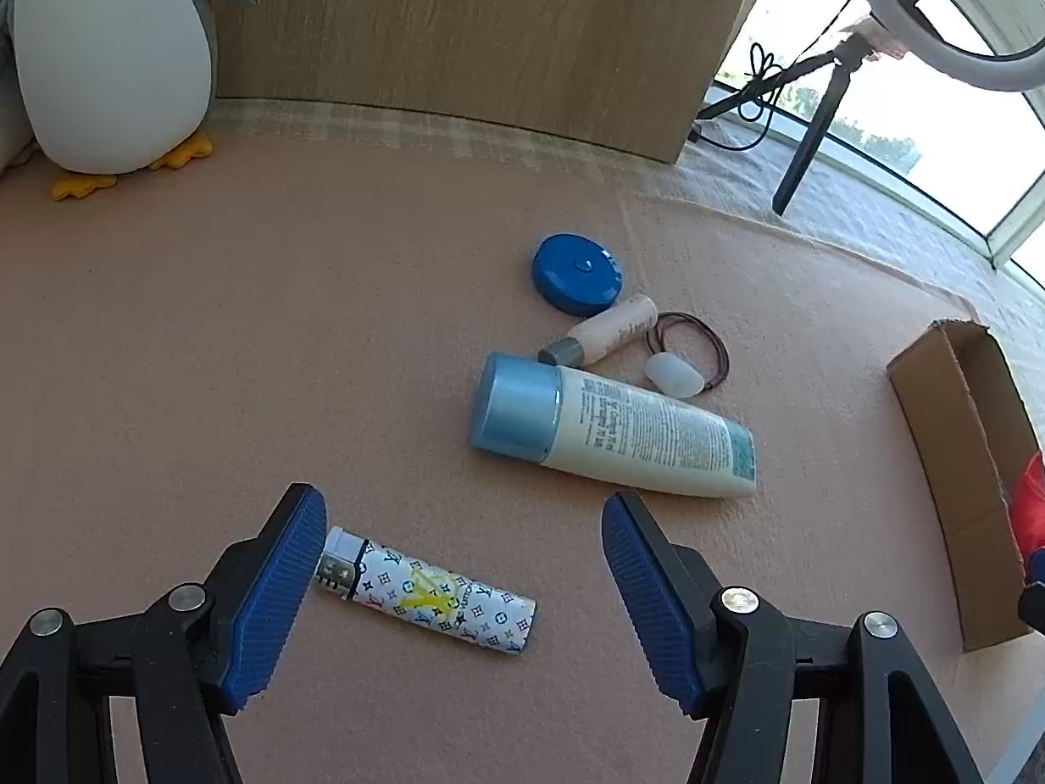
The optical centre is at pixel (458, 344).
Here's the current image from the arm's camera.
- Report the vector from the camera to the blue round lid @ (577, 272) as three numbers in mm, with axes x right, y down, z forward.
= [60, -44, 270]
- How many mm is the patterned lighter from the camera along each axis? The axes are x right, y down, z forward; give signed x, y, z.
= [-34, 78, 171]
